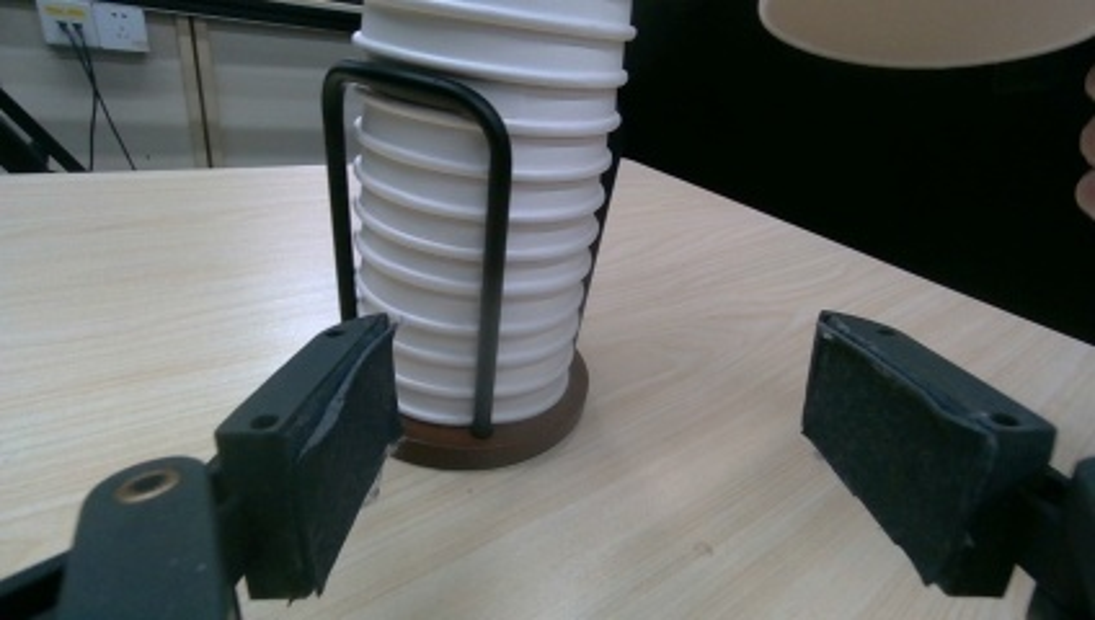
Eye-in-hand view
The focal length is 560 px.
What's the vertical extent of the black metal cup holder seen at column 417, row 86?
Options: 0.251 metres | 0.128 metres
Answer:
0.128 metres
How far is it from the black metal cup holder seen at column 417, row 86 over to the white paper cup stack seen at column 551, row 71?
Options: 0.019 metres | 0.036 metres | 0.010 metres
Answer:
0.036 metres
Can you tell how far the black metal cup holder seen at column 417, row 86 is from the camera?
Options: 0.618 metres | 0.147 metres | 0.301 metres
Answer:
0.147 metres
